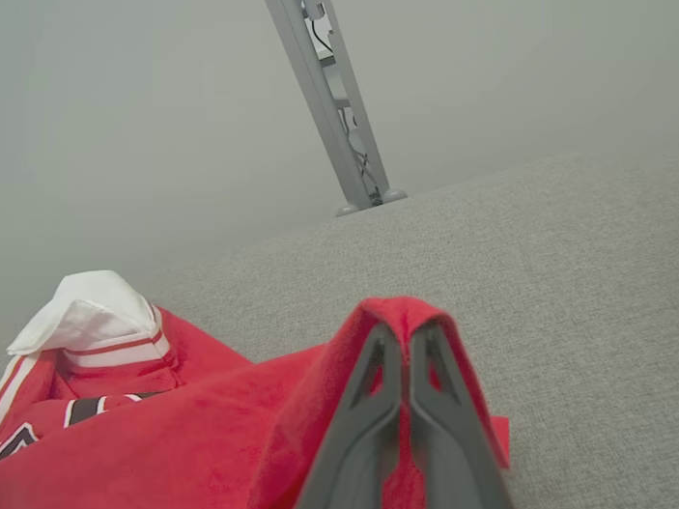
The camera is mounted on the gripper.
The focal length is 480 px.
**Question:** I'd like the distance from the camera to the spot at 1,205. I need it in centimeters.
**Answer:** 74.7cm

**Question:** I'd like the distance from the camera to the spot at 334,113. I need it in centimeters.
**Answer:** 67.9cm

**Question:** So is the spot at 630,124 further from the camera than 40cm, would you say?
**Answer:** Yes

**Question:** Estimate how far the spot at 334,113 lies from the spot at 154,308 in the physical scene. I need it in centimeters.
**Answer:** 42.9cm

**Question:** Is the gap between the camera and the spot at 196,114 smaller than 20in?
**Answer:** No

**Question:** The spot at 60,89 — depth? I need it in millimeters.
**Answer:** 662mm

